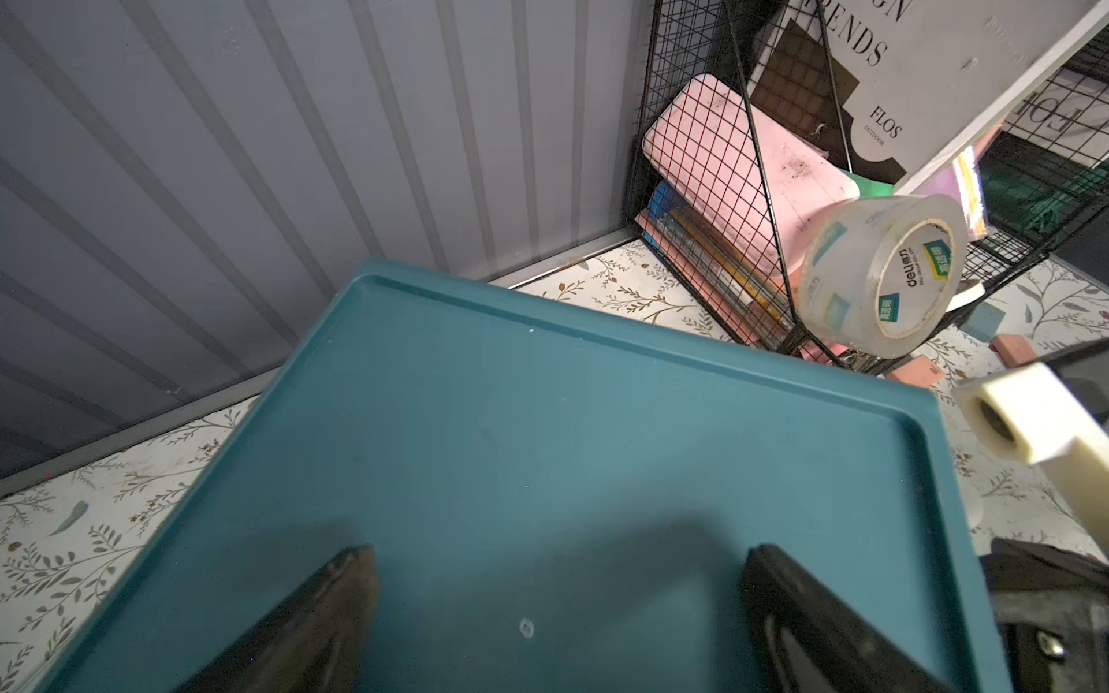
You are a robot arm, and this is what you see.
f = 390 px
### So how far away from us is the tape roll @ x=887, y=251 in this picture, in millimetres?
Maybe 256 mm.

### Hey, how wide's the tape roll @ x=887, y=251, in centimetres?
The tape roll @ x=887, y=251: about 11.6 cm.

